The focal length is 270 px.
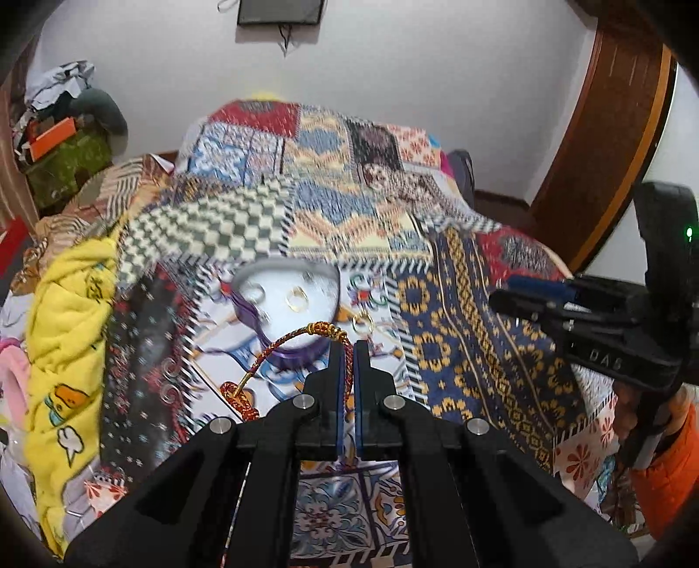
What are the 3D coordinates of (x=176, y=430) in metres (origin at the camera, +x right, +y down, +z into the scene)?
(-0.147, 0.126, 0.165)

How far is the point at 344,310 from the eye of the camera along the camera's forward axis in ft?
0.858

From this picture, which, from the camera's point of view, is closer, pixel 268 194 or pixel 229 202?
pixel 229 202

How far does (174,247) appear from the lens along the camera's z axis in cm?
24.3

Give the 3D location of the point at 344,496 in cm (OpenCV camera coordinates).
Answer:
(-0.4, 14.6, 14.0)

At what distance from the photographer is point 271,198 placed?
1.037 feet

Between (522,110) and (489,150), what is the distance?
0.424 meters

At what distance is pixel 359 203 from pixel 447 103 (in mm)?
1457

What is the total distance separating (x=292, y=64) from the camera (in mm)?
1007

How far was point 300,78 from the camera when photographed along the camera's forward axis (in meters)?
1.082

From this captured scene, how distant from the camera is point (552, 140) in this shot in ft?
4.825

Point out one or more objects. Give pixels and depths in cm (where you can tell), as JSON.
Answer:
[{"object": "patchwork bed", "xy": [459, 279], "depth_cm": 31.8}, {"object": "red-gold bracelet", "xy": [321, 329]}, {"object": "heart-shaped purple box", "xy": [288, 306], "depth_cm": 22.8}]

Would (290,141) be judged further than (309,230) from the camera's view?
Yes

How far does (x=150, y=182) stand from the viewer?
2.240ft

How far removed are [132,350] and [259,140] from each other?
21.88 inches

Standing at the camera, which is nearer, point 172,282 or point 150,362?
point 150,362

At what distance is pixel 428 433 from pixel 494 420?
195 mm

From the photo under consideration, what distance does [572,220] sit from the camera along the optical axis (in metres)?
1.343
